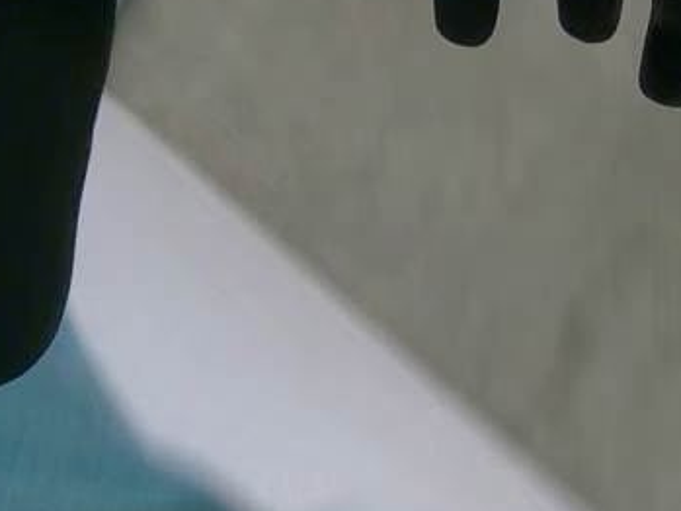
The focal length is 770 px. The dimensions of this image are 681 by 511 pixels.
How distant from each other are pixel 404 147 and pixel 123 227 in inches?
9.53

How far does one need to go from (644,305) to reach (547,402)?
108 mm

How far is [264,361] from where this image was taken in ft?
1.712

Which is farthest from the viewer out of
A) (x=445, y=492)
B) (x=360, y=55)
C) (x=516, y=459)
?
(x=360, y=55)

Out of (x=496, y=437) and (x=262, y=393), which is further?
(x=496, y=437)

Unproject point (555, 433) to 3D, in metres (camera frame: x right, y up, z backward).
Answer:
(0.168, -0.140, -0.581)

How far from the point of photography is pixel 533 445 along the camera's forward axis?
589mm

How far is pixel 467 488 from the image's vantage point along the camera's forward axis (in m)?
0.499

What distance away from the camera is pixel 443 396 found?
24.38 inches

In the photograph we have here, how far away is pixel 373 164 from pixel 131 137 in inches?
9.21

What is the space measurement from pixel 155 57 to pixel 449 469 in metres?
0.548

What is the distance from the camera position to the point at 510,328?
60.9 centimetres

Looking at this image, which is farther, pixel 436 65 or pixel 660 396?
pixel 436 65

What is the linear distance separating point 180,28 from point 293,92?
16.4 cm

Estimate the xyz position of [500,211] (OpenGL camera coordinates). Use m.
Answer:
(0.131, 0.036, -0.622)

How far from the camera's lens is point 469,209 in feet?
2.089

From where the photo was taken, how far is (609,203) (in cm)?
57.4

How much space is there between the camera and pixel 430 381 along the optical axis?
632mm

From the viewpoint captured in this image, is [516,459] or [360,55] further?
[360,55]

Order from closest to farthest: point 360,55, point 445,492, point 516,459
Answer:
point 445,492 < point 516,459 < point 360,55

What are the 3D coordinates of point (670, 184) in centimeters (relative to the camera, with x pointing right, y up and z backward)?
(24.5, 5.4, -55.1)

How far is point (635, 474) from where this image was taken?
1.791 feet

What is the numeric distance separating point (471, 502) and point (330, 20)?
45.5 centimetres
